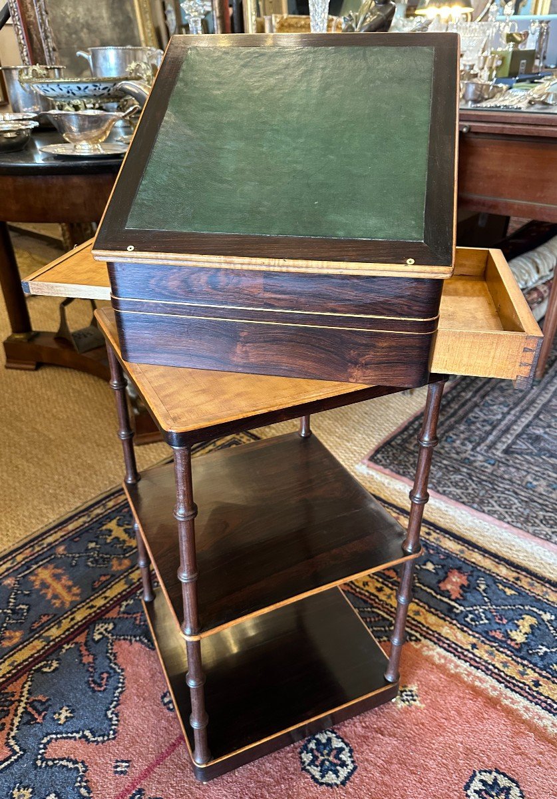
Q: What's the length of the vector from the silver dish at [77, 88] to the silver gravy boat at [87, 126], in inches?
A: 8.1
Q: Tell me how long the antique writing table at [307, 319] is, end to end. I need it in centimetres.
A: 93.6
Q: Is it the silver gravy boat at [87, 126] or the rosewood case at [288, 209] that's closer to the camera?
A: rosewood case
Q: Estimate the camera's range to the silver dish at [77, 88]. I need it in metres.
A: 1.967
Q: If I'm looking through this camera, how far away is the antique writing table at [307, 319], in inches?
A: 41.5
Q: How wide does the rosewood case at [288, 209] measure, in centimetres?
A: 47.0
